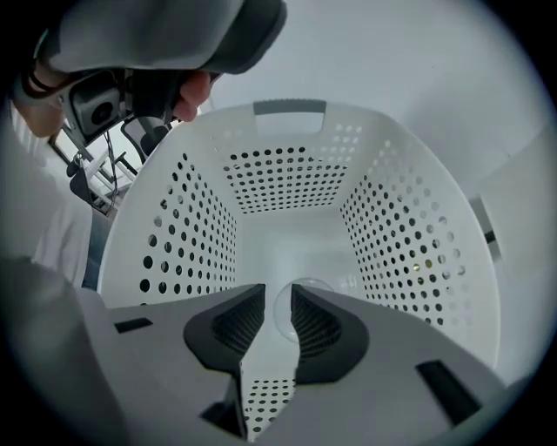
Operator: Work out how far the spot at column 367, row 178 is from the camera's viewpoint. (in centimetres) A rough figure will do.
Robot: Maybe 18 centimetres.
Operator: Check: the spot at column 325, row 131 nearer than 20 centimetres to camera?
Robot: yep
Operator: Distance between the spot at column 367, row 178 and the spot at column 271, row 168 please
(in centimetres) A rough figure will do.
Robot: Around 15 centimetres, point to point.
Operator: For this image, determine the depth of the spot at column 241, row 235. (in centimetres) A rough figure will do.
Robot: The spot at column 241, row 235 sits about 26 centimetres away.
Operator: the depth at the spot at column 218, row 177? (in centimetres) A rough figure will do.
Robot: Approximately 18 centimetres.
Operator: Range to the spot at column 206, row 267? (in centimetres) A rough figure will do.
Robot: Its depth is about 15 centimetres.
